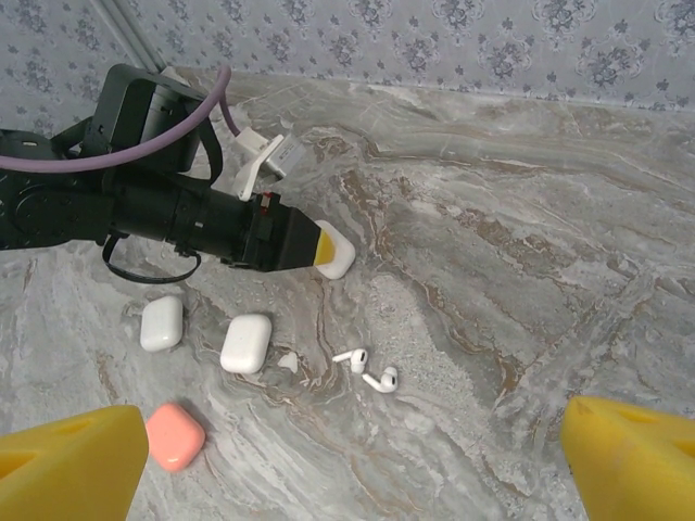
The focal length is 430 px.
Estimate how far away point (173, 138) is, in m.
0.252
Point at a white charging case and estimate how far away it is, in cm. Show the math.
Position in the image: (247, 339)
Endpoints: (238, 373), (253, 314)
Size in pixels = √((253 - 238)² + (373 - 314)²) = 61 px
True size ≈ 5.8 cm
Depth = focal length · true size / size in pixels = 430 · 5.8 / 61 = 40.9 cm
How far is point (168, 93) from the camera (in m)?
0.253
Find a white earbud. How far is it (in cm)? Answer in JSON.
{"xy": [389, 379], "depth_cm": 36.4}
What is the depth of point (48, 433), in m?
0.077
